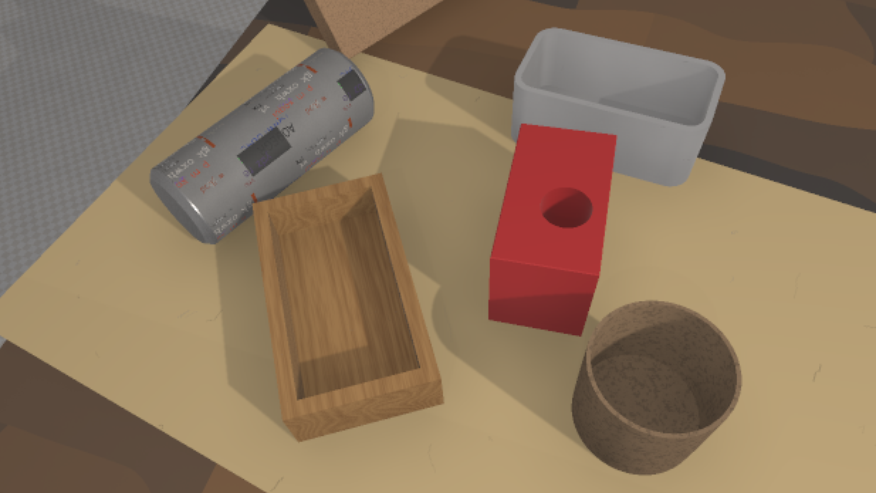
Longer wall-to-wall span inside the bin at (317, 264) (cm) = 11cm
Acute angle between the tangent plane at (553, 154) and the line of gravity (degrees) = 90°
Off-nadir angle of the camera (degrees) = 35°
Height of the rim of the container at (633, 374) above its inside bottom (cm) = 5cm
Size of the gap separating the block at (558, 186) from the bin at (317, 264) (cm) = 3cm
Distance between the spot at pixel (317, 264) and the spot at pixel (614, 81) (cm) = 22cm
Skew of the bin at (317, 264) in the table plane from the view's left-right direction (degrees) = 75°
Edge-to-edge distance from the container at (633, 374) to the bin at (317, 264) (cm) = 6cm
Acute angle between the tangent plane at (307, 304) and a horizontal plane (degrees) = 0°
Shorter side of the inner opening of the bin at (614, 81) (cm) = 5cm
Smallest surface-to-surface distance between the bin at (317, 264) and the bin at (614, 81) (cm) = 9cm
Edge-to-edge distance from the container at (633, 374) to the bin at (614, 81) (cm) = 11cm
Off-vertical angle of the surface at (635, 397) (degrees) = 90°
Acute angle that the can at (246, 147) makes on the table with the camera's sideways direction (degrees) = 48°
